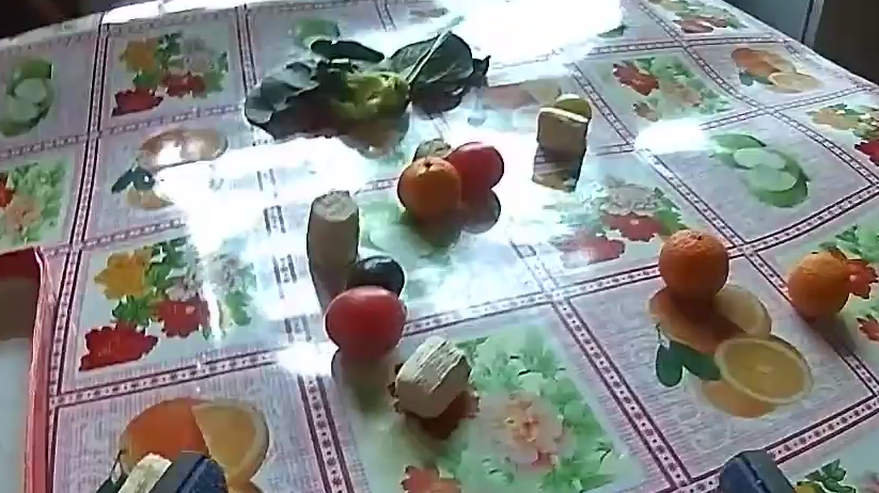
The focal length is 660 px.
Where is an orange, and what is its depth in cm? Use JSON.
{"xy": [694, 261], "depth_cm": 30.7}
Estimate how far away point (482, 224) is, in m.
0.367
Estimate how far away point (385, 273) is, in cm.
30.3
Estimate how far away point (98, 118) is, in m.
0.428
